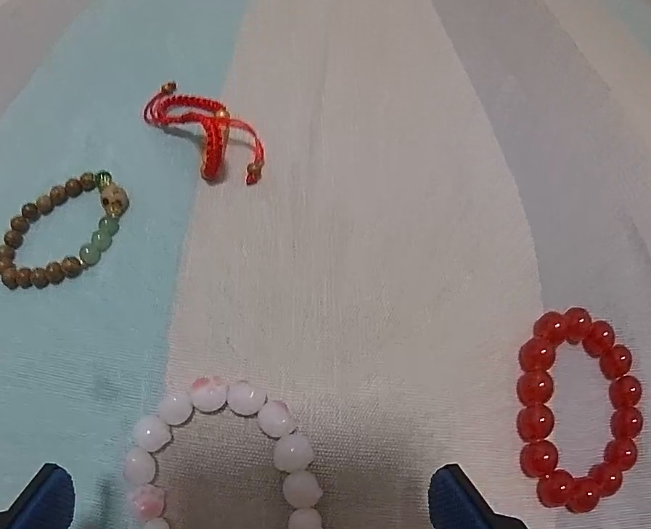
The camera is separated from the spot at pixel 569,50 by 12.5 inches.
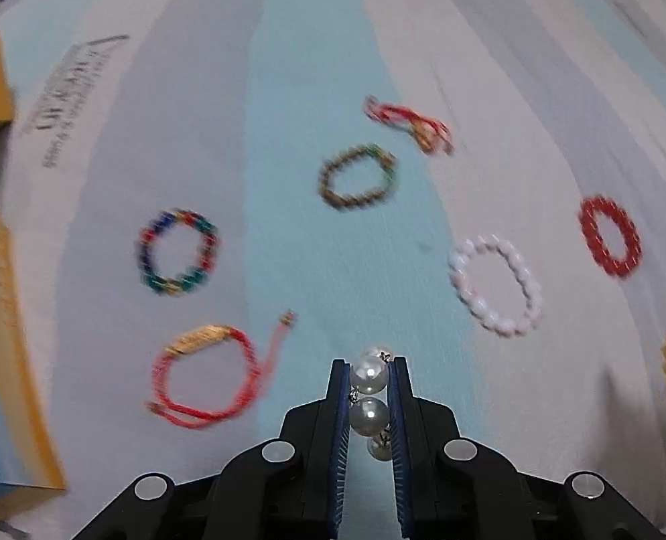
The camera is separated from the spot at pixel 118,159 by 12.6 inches.
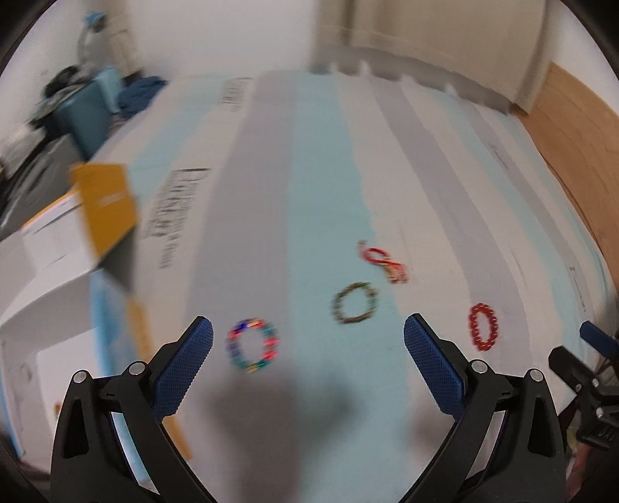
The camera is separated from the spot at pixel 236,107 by 25.5 inches.
